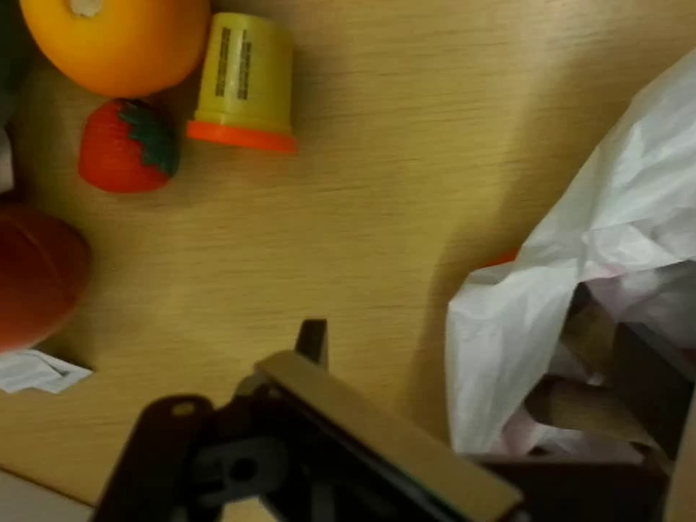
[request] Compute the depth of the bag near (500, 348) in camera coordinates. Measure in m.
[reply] 0.279
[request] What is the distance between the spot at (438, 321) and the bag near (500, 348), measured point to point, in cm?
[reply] 4.7
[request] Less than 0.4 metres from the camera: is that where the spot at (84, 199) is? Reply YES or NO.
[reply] YES.
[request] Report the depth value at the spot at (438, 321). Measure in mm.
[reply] 316
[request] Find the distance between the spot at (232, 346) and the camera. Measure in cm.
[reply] 32.9
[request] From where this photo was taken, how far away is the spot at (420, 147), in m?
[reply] 0.283
